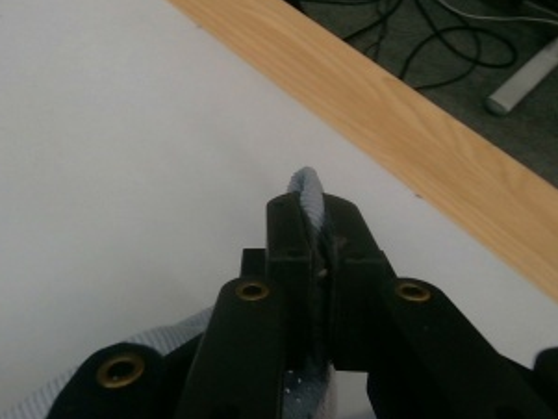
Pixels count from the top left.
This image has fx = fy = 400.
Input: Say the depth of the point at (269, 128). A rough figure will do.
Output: Around 0.26 meters
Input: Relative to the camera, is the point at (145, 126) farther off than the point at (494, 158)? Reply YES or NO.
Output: NO
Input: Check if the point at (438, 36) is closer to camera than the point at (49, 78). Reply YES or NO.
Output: NO
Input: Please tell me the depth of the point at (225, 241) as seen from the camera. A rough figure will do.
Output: Around 0.22 meters
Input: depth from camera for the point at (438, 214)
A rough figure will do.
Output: Around 0.24 meters
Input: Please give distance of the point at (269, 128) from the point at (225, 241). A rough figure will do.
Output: Around 0.09 meters
